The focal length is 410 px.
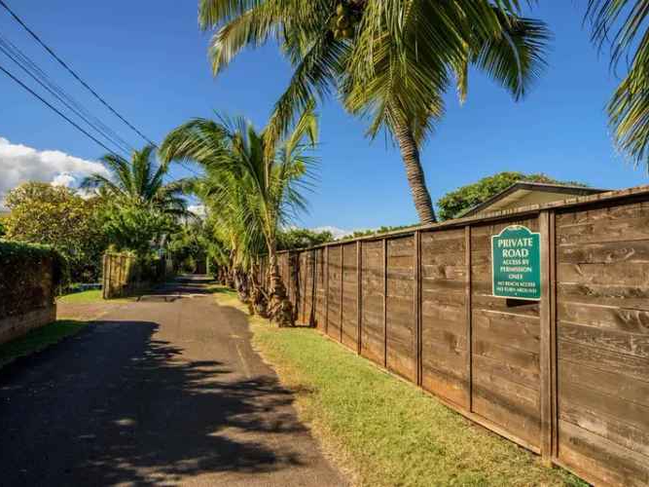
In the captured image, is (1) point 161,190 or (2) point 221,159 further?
(1) point 161,190

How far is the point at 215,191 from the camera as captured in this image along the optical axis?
1297 centimetres

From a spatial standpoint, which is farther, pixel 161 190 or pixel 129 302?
pixel 161 190

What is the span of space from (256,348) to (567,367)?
19.0ft

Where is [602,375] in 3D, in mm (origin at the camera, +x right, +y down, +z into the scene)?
(1799, 853, 2637)

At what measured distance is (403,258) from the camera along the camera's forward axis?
17.9ft

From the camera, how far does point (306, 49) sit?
25.6 ft

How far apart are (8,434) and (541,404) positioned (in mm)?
4548

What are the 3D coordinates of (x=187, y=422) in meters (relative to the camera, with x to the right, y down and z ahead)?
(-1.36, 1.77, 4.09)

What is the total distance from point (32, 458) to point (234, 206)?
8195 millimetres

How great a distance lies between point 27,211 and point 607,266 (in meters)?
27.1

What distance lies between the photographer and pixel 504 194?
465 inches

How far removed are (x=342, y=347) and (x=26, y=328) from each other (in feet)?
21.7

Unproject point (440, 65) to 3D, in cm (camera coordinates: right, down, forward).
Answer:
(111, -170, 393)

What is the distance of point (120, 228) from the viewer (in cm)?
2081

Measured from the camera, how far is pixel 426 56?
3883 millimetres

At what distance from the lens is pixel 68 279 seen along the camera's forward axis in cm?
1155

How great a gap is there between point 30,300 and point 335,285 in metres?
6.54

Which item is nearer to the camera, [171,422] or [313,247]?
[171,422]

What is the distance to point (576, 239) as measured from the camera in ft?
9.41

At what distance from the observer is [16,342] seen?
772cm

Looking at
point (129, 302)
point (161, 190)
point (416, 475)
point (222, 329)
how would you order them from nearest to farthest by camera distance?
point (416, 475) < point (222, 329) < point (129, 302) < point (161, 190)

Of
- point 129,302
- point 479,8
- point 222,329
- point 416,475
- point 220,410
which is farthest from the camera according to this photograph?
point 129,302
